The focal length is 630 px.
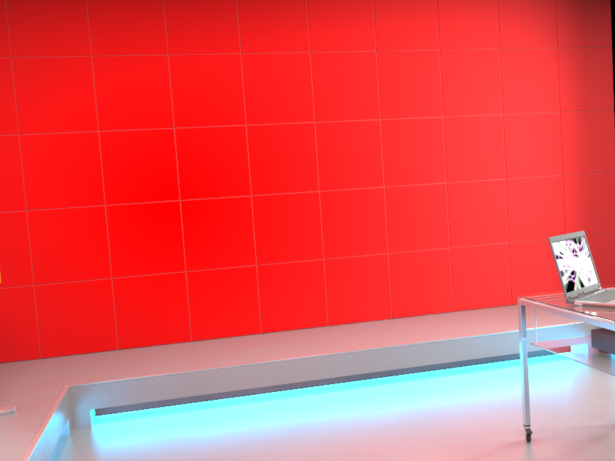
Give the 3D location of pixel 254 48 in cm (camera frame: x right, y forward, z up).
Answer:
(-37, 448, 129)

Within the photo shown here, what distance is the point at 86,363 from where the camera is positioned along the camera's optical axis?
4.05m

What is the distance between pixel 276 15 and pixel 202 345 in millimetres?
2373

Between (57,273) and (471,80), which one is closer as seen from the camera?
(57,273)

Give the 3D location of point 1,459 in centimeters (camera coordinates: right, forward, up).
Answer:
(-123, 253, -92)

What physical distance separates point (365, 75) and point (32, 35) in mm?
2288

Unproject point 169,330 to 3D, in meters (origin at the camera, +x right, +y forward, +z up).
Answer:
(-0.97, 4.43, -0.70)

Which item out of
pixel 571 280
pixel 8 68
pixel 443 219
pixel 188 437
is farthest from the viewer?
pixel 443 219

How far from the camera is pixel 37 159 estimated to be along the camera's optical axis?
13.8 ft

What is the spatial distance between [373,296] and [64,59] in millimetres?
2708

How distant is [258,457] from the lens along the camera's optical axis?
2.99 meters

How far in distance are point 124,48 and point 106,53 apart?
12cm

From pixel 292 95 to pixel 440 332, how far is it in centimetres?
196

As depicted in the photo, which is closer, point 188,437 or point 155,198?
point 188,437

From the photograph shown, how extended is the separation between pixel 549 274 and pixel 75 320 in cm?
361

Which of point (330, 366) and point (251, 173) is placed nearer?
point (330, 366)

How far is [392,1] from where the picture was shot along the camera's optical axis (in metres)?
4.68

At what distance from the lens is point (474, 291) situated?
492 centimetres

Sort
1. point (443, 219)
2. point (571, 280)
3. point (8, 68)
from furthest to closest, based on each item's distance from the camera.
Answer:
point (443, 219), point (8, 68), point (571, 280)

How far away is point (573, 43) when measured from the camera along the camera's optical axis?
5.02 metres

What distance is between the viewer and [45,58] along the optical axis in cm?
419

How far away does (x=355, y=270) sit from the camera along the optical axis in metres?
4.70

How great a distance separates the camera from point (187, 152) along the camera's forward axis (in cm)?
441
